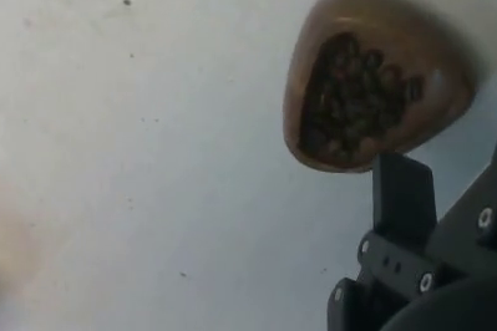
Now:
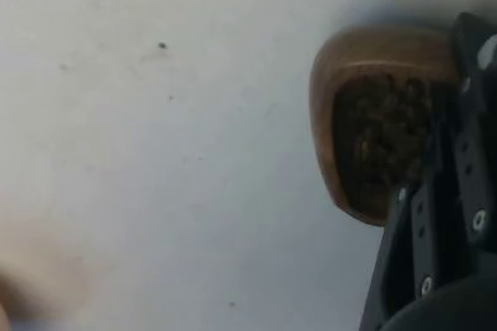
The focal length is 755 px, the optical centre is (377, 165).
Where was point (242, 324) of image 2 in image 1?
[193, 297]
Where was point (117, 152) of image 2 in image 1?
[76, 113]
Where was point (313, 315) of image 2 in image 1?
[264, 287]
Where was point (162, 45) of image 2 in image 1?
[127, 2]
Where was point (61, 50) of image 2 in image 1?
[25, 4]
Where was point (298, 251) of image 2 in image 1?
[252, 220]
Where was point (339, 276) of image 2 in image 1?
[292, 246]
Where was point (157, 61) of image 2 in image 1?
[121, 18]
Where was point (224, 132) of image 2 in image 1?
[184, 93]
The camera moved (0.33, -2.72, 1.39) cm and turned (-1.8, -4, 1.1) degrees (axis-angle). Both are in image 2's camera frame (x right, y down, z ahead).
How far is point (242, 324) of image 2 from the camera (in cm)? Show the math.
In image 1: (193, 297)
Lens distortion: small
With the camera's turn undone = (193, 297) rotated by (1.8, 4, -1.1) degrees = (251, 274)
Disparity in y = 274 − 324 = -50 px
Pixels from centre = 274 − 165 = 109 px
Depth = (focal length × move down − pixels from centre × move ahead) / disparity = (755 × (-2.72) − 109 × 1.39) / (-50) = (-2053.6 − 151.51) / (-50) = -2205.11 / (-50) = 44.1 cm
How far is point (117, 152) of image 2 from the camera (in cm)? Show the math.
In image 1: (76, 113)
Lens distortion: small
With the camera's turn undone = (76, 113) rotated by (1.8, 4, -1.1) degrees = (134, 96)
Disparity in y = 96 − 152 = -56 px
Pixels from centre = 96 − 165 = -69 px
Depth = (focal length × move down − pixels from centre × move ahead) / disparity = (755 × (-2.72) − (-69) × 1.39) / (-56) = (-2053.6 − (-95.91)) / (-56) = -1957.69 / (-56) = 35.0 cm
